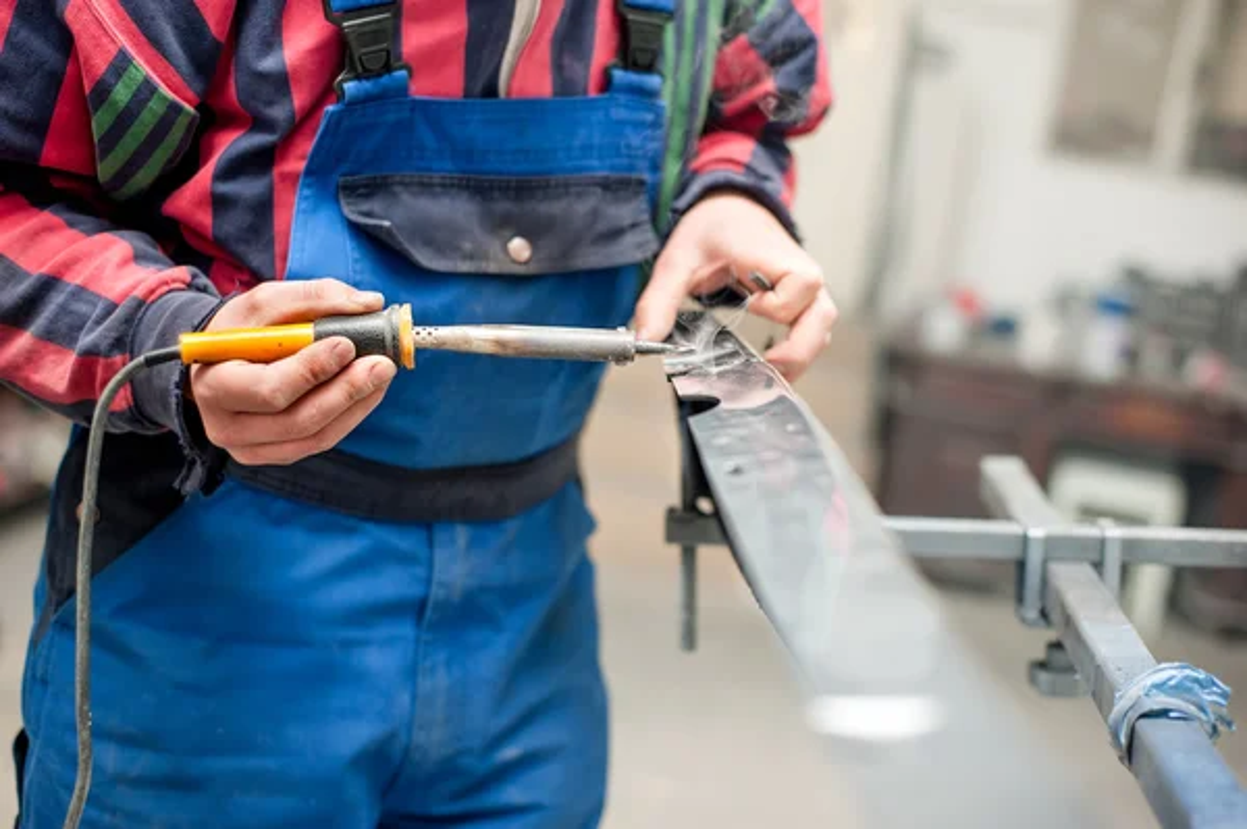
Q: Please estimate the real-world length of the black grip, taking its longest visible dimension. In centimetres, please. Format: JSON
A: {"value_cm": 4.7}
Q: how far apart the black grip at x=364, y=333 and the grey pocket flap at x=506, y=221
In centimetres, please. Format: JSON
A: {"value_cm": 17.6}
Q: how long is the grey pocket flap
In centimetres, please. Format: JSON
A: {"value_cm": 19.6}
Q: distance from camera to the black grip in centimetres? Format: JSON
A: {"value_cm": 101.8}
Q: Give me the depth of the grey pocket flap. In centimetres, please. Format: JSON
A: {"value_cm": 116.0}
